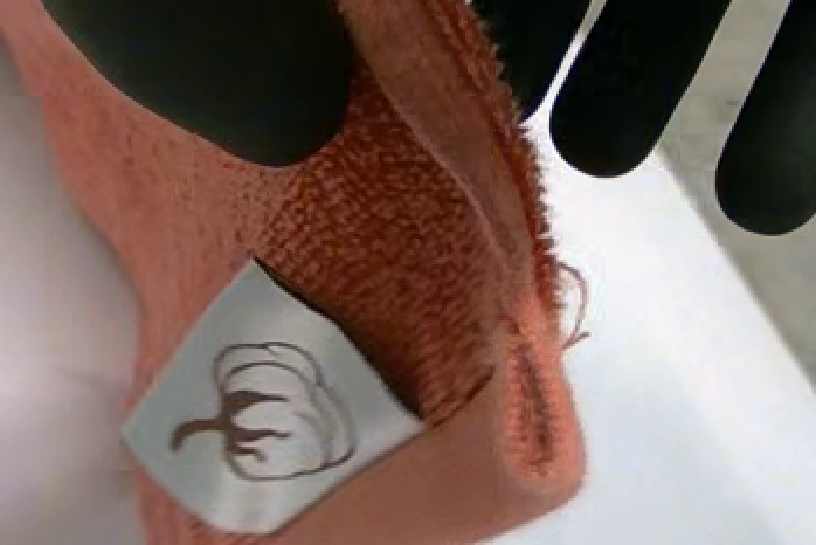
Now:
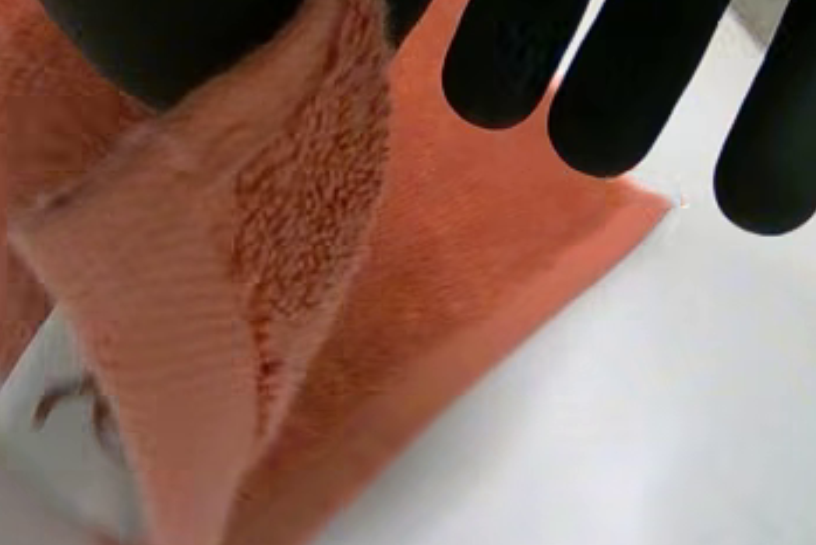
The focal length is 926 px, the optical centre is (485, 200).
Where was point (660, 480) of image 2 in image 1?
out of view
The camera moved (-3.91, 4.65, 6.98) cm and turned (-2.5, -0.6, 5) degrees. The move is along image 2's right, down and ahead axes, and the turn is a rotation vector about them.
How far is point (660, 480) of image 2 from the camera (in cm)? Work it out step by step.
Same point in image 1: out of view, so can't triangulate
Estimated depth ≈ 29.6 cm
